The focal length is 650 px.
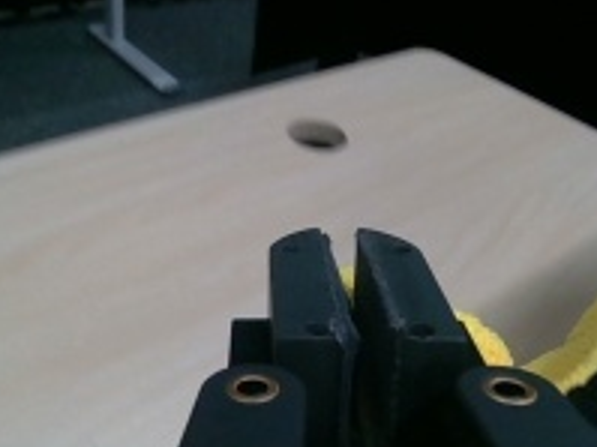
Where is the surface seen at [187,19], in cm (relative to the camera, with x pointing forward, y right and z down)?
(260.7, -44.5, -81.4)

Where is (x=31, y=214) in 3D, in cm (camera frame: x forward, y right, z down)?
(40.7, -16.9, -0.6)

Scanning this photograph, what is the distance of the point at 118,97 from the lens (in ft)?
6.63

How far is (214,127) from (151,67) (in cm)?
173.6

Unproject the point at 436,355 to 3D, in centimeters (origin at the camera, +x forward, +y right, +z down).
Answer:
(7.7, 1.6, 1.6)

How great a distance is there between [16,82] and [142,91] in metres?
0.39

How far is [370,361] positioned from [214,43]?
8.140 feet

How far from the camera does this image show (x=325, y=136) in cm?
53.6

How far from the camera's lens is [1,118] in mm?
1837

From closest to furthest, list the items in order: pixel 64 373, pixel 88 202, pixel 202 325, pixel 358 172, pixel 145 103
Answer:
1. pixel 64 373
2. pixel 202 325
3. pixel 88 202
4. pixel 358 172
5. pixel 145 103

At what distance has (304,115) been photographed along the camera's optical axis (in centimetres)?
55.7

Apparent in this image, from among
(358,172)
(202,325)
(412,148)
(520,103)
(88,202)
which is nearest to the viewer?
(202,325)

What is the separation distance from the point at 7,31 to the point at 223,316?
2300 mm

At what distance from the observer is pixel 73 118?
1890 millimetres

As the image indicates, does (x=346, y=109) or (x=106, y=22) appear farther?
(x=106, y=22)

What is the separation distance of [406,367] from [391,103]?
1.781ft

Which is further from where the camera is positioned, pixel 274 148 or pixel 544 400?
pixel 274 148

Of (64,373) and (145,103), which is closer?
(64,373)

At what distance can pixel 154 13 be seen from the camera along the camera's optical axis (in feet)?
8.53

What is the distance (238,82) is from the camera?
2217mm

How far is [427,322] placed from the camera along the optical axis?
0.08m

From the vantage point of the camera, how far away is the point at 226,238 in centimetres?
41.4

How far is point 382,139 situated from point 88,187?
241 mm
